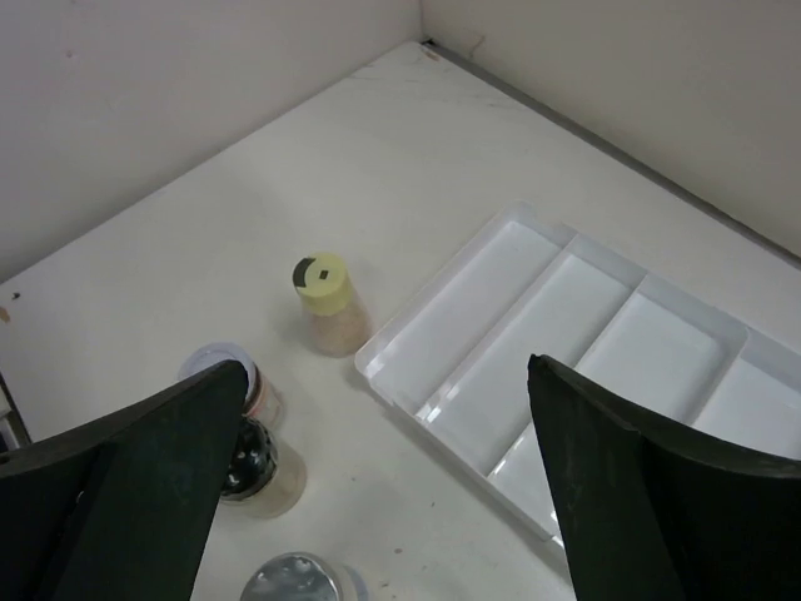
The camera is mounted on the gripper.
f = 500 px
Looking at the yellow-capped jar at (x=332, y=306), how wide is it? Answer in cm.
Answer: 4.8
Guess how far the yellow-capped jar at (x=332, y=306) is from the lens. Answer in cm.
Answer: 43.0
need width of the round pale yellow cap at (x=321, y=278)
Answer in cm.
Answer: 4.5
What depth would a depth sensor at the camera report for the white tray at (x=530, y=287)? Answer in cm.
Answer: 52.0
